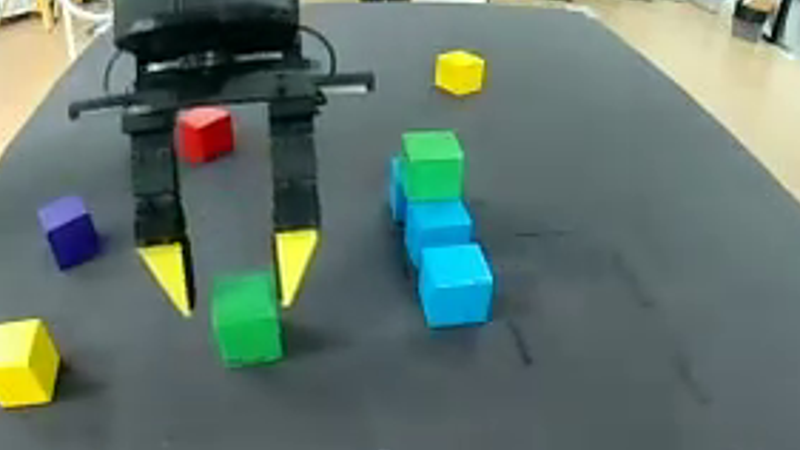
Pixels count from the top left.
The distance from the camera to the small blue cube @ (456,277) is 29.1 centimeters.
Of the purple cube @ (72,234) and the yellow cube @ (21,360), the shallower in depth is the yellow cube.
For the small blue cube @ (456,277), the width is 3.6 centimeters.
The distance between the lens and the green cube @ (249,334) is 26.3 centimeters.
